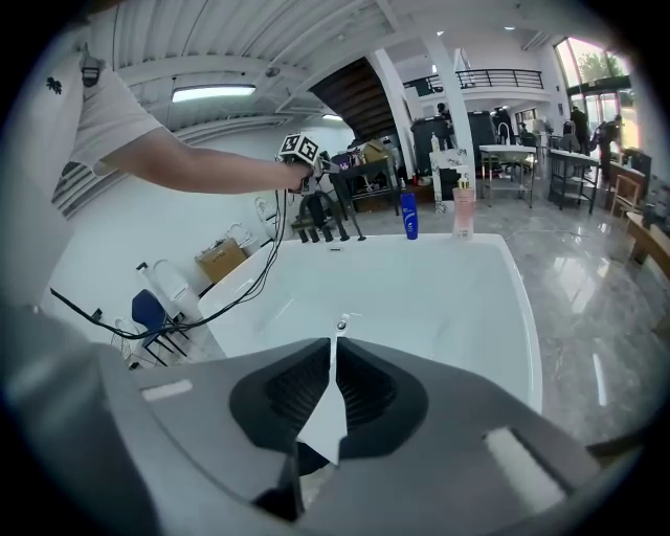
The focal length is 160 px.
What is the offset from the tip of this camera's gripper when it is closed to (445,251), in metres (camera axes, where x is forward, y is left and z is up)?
(0.416, -0.418, 0.094)

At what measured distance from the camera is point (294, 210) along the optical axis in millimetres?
3889

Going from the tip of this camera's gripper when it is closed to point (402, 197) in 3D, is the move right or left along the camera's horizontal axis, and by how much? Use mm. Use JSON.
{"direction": "right", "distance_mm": 259}

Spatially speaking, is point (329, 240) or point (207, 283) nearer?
point (329, 240)

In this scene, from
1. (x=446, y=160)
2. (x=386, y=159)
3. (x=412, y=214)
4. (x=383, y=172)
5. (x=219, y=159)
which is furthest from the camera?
(x=383, y=172)

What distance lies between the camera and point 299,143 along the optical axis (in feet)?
1.130

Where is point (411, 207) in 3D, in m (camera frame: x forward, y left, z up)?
(0.541, -0.286, 0.206)

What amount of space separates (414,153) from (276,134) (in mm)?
3253

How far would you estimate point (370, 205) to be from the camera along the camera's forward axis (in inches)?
112.71

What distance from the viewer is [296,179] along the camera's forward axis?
0.401m

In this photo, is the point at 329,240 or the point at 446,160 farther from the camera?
the point at 446,160

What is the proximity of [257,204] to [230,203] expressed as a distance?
1.788 feet

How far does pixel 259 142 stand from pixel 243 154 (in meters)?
0.534

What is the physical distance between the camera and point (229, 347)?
0.469m

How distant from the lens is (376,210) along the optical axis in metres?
2.807

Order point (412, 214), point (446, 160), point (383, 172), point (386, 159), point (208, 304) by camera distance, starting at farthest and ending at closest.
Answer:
point (383, 172), point (386, 159), point (446, 160), point (208, 304), point (412, 214)

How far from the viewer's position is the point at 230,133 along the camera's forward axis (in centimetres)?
235.7

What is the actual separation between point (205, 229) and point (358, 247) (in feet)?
9.714

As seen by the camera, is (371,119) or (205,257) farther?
(371,119)

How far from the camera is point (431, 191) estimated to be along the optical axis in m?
2.158

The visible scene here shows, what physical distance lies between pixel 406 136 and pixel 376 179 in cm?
94.5

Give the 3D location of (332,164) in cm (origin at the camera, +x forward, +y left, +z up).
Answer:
(45.1, 0.9, 30.8)

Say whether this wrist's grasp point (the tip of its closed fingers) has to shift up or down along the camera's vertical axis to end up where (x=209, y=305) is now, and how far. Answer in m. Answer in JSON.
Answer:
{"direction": "down", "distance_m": 0.207}

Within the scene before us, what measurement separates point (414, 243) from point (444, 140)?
7.469 feet

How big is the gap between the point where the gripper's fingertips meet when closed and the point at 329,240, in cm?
79.2

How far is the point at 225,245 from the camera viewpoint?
2054 millimetres

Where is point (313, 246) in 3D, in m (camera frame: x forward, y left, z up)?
(0.932, 0.130, 0.097)
